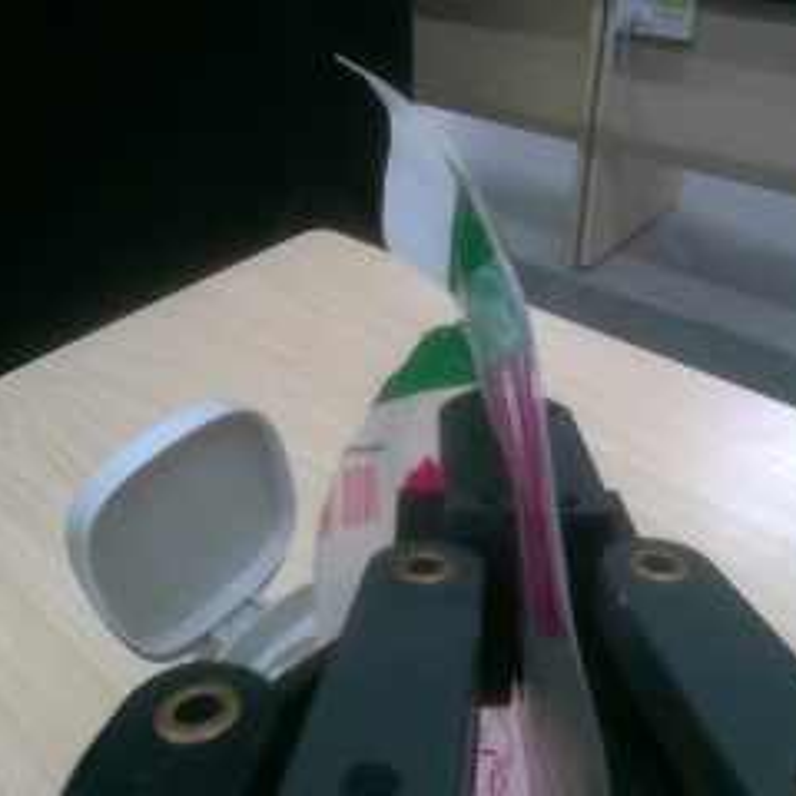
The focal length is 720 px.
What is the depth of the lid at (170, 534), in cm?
22.0
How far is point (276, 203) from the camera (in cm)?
137.7
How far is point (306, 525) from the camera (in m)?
0.421
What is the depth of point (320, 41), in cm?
132.3
